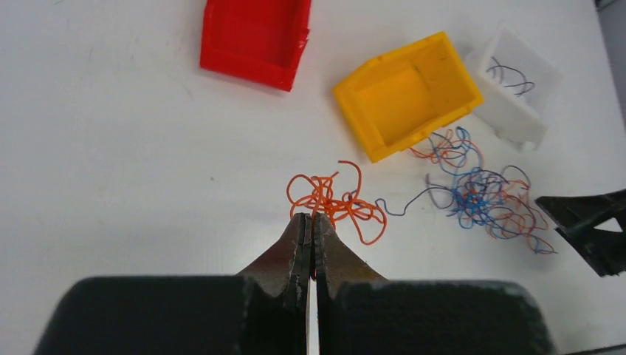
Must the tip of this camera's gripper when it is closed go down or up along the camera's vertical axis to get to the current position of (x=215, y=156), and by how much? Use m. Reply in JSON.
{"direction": "up", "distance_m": 0.052}

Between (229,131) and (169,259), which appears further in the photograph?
(229,131)

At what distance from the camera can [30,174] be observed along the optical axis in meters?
0.358

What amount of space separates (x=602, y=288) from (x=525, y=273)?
6.60 inches

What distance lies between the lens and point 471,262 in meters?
0.482

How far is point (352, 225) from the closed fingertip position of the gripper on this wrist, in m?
0.304

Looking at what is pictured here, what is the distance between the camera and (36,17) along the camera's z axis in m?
0.391

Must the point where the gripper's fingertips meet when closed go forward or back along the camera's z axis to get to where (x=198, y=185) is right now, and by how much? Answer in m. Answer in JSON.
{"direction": "forward", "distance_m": 0.252}

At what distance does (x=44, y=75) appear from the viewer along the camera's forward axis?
381 millimetres

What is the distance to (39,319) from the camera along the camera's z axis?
13.23 inches

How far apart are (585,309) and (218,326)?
2.299ft

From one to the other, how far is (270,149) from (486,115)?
1.206 feet

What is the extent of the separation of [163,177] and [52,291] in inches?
6.49

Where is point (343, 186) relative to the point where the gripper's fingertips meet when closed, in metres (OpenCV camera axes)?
(0.043, -0.012, 0.302)

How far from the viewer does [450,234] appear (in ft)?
1.582

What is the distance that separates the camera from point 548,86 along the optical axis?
541 millimetres

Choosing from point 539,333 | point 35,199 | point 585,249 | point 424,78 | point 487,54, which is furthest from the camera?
point 424,78

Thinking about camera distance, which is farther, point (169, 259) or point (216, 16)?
point (216, 16)

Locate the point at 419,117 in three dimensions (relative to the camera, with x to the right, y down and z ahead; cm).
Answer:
(16.7, -10.3, 50.3)

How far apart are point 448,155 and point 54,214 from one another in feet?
1.762

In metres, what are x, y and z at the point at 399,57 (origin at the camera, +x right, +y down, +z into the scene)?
(0.116, -0.171, 0.432)

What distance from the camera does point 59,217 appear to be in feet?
1.173

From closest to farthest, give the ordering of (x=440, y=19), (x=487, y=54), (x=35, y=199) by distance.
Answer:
1. (x=35, y=199)
2. (x=487, y=54)
3. (x=440, y=19)

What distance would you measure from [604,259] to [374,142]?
12.78 inches

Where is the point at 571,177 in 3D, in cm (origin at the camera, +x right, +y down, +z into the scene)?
(47.1, -0.9, 57.1)

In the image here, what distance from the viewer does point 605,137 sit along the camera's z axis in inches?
24.44

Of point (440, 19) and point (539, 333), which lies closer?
point (539, 333)
